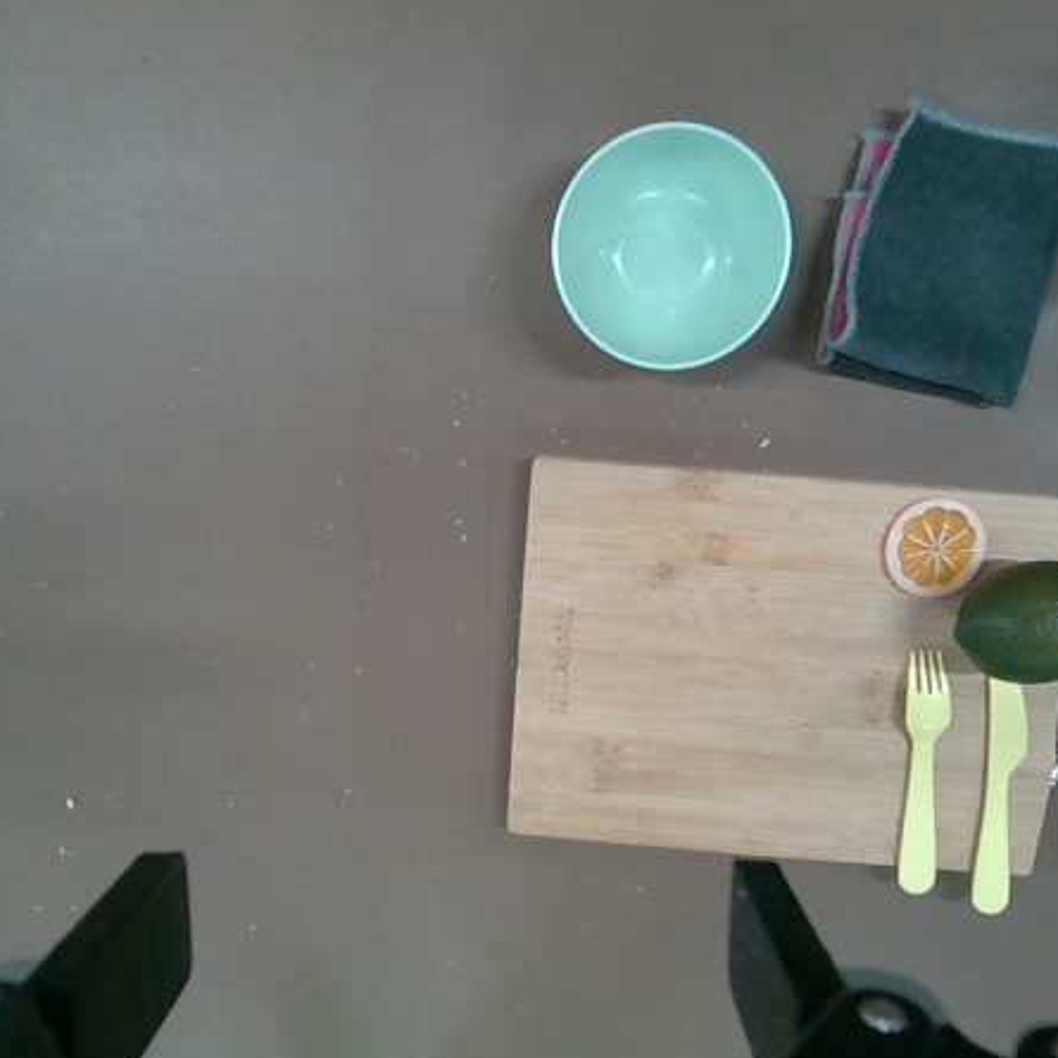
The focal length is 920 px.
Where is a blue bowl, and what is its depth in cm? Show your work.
Location: (674, 227)
Edge pixels: (671, 122), (671, 369)
Size in pixels = 369 − 122 = 247 px
True size ≈ 12.1 cm
Depth = focal length × true size / size in pixels = 920 × 12.1 / 247 = 45.1 cm
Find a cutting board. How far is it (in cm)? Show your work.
Location: (716, 631)
Edge pixels: (791, 856), (820, 479)
Size in pixels = √((820 − 791)² + (856 − 479)²) = 378 px
True size ≈ 23.7 cm
Depth = focal length × true size / size in pixels = 920 × 23.7 / 378 = 57.7 cm
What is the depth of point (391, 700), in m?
0.58
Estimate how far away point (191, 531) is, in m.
0.56
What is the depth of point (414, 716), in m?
0.58
